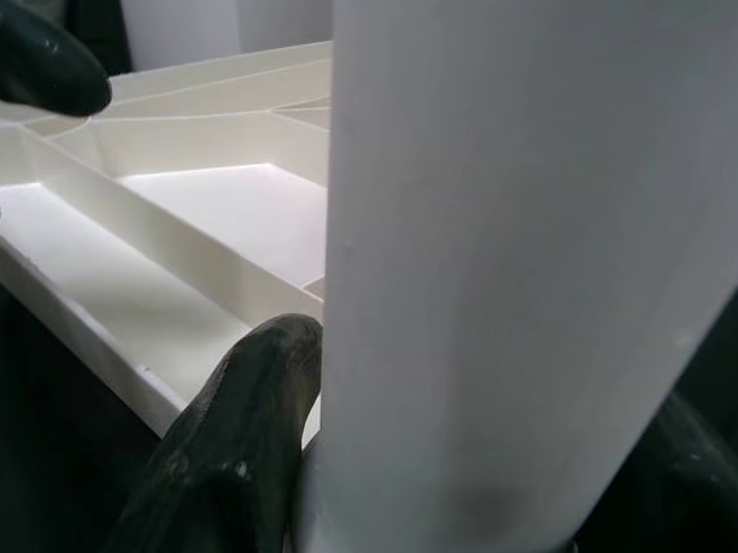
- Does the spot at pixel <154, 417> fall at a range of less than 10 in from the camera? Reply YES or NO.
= YES.
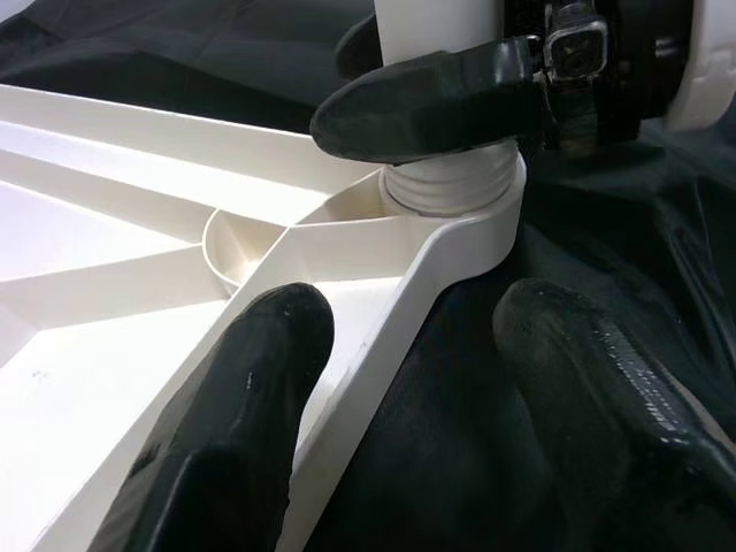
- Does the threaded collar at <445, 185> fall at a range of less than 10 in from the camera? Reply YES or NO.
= YES.
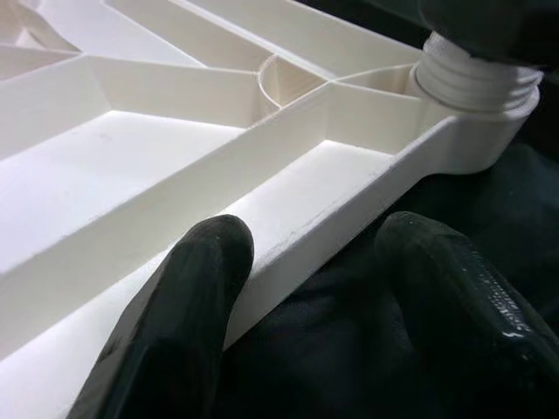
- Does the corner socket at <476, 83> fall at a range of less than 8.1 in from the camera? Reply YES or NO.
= YES.
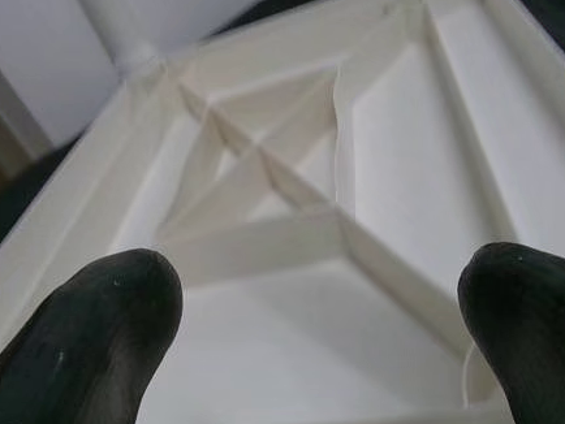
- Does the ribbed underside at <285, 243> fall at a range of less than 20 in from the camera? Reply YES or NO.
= YES.
